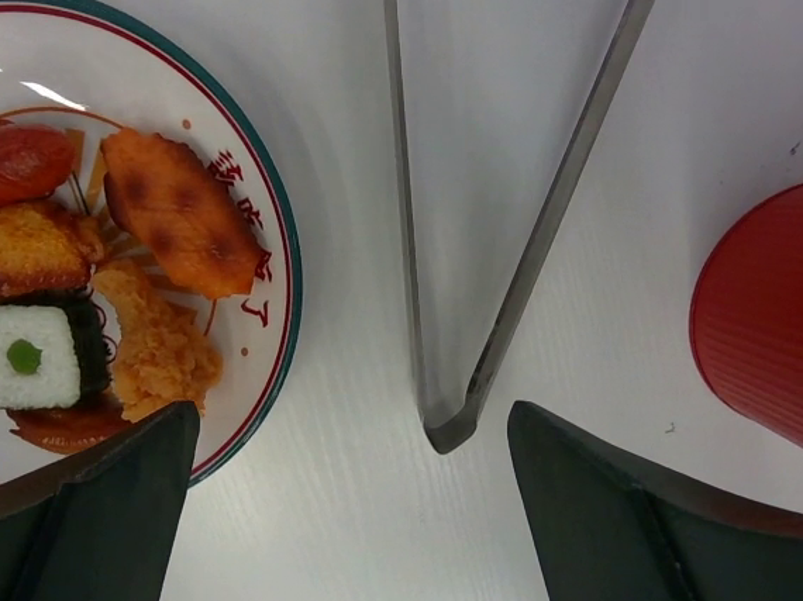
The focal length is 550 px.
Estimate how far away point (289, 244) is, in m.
0.202
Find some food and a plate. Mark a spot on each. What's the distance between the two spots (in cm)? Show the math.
Food: pixel (162, 196), depth ≈ 19.7 cm
Plate: pixel (78, 66), depth ≈ 19.7 cm
Difference across the image ≈ 5.6 cm
Depth difference = 19.7 − 19.7 = 0.0 cm
Distance = √(difference across the image² + depth difference²) = √(5.6² + 0.0²) = 5.6 cm
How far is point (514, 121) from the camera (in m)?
0.211
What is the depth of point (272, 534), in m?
0.257
